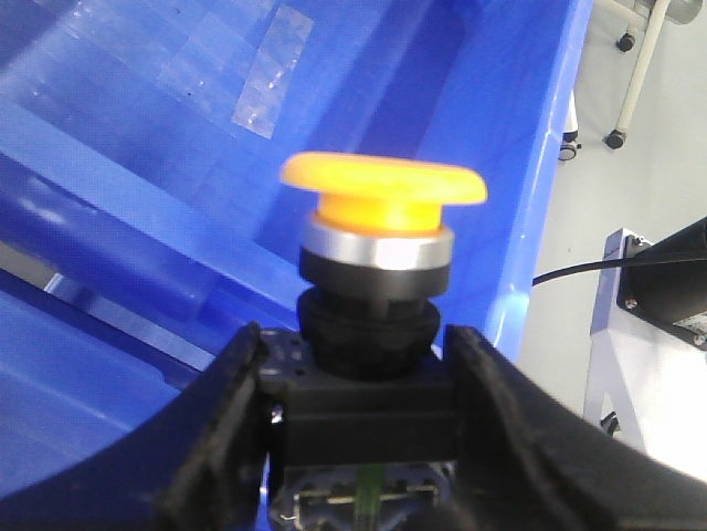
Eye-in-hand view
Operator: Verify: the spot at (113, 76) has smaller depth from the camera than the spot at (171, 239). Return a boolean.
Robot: false
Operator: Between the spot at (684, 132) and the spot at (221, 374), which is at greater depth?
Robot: spot at (684, 132)
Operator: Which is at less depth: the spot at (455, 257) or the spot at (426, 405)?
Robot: spot at (426, 405)
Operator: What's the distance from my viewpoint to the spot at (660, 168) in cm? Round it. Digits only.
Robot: 165
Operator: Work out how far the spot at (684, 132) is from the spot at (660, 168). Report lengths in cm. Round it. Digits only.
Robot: 22
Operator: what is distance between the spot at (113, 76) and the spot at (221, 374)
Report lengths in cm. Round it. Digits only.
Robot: 33
